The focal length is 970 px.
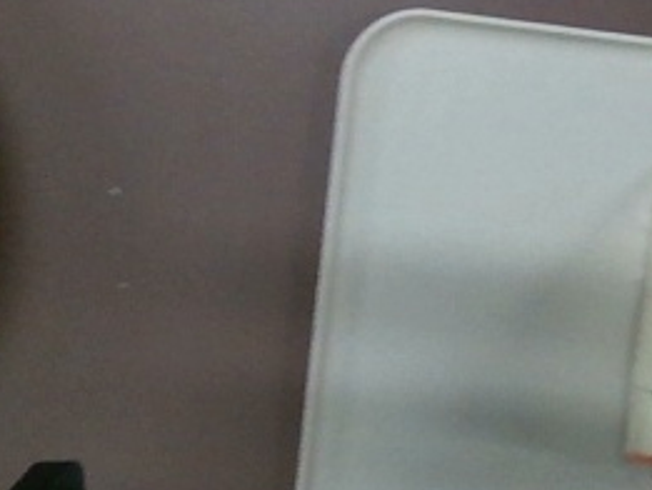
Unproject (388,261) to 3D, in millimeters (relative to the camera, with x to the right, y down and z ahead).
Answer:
(29, 7, 440)

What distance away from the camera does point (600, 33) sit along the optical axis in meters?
0.41

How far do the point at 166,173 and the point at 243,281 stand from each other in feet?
0.20

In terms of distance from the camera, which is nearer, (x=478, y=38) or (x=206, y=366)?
(x=478, y=38)

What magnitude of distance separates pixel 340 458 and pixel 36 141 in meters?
0.20

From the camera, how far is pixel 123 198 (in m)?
0.45

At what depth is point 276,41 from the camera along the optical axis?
0.43m

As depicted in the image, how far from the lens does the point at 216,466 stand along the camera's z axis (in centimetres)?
46.7

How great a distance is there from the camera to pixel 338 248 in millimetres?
441

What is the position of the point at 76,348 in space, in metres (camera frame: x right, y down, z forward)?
(-0.112, 0.046, 0.466)

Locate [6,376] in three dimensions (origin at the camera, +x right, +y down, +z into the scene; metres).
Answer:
(-0.144, 0.059, 0.471)

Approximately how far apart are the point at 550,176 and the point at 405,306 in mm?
88

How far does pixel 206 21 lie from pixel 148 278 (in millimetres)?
119

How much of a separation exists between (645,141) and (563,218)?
1.99 inches

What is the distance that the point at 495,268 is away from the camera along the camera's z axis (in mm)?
435

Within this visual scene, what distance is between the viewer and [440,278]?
439mm

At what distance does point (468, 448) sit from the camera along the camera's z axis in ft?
1.48

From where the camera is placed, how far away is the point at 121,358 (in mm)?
464

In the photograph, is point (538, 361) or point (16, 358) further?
point (16, 358)

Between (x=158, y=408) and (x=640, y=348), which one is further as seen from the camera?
(x=158, y=408)

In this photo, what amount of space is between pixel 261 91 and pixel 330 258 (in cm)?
8.1
